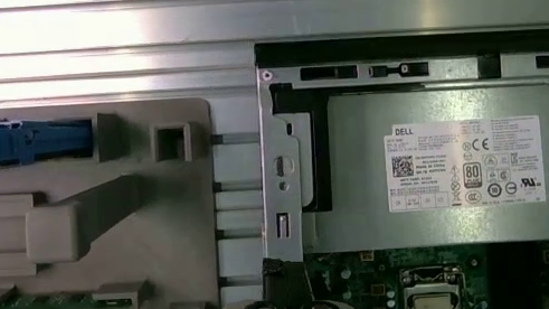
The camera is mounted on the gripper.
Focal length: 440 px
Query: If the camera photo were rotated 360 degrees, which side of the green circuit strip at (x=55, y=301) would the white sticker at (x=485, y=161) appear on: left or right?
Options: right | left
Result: right
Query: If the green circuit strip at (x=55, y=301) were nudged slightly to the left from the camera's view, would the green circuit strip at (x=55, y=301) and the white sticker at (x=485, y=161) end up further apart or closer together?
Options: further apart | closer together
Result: further apart
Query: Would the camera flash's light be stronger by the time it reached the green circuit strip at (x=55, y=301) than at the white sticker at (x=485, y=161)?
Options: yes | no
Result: no
